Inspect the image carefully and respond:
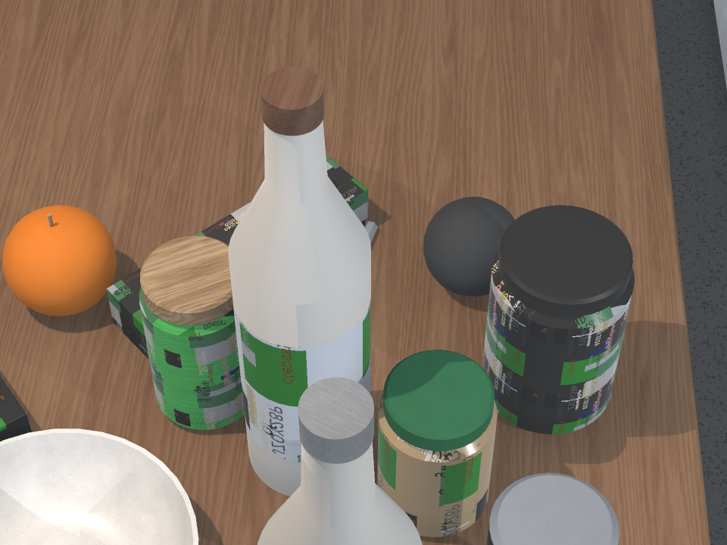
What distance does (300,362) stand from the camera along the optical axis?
81.3 centimetres

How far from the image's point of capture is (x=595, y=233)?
34.69 inches

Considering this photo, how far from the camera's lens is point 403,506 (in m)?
0.877

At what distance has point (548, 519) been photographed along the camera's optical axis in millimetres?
765

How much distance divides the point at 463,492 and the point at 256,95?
1.360ft

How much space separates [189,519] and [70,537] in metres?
0.083

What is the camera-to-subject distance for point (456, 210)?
0.986 metres

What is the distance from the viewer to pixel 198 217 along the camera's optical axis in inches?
42.07

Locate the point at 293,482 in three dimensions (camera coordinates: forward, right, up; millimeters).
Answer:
(904, -42, -126)

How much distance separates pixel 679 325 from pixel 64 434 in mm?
408

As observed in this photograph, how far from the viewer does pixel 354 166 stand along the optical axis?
3.615ft

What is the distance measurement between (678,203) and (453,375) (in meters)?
1.328

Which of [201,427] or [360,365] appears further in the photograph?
[201,427]

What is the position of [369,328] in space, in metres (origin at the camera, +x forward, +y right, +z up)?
(0.837, 0.003, -0.031)

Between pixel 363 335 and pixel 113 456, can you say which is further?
pixel 113 456

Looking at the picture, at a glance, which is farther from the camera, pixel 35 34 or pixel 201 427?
pixel 35 34

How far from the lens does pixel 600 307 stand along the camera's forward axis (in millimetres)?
857
